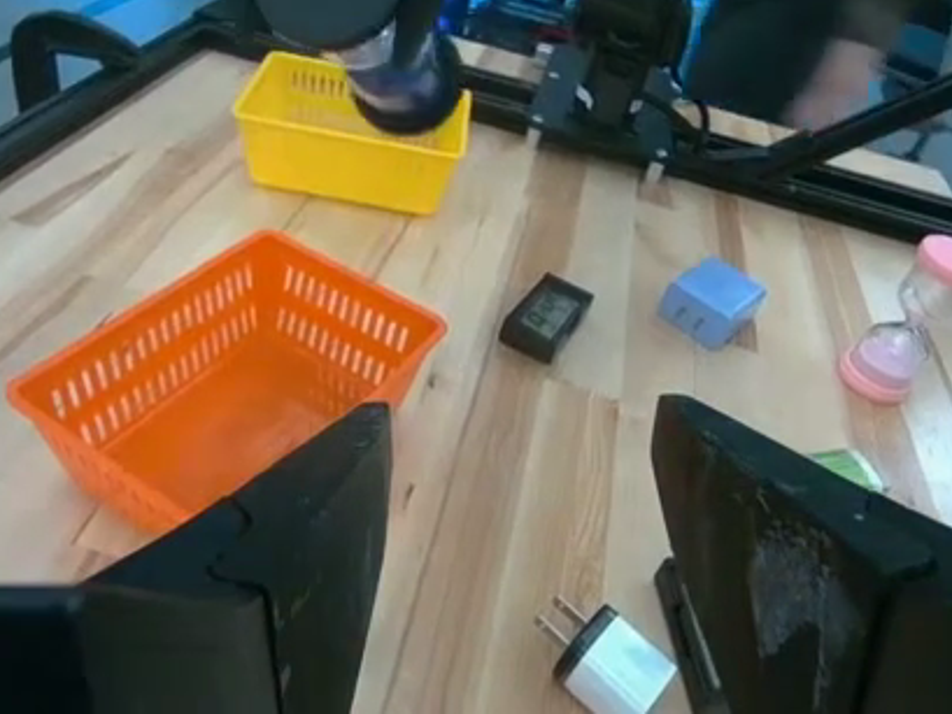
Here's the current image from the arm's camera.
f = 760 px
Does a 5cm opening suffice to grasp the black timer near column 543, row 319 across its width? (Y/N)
Y.
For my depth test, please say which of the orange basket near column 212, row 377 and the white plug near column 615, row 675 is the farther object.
The orange basket.
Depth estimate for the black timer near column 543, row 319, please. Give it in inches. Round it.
Roughly 17in.
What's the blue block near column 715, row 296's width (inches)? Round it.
I'd estimate 2in.
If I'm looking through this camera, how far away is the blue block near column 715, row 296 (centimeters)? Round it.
Looks like 47cm.
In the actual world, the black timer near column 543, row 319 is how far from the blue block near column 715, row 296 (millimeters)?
The distance is about 117mm.
